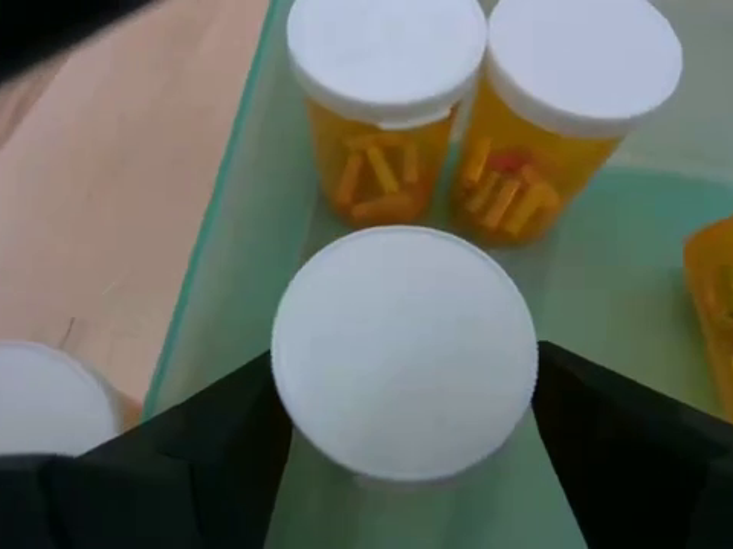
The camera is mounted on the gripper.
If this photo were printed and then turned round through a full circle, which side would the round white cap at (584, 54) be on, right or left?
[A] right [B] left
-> A
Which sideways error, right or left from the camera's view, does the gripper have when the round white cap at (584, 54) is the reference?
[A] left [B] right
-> A
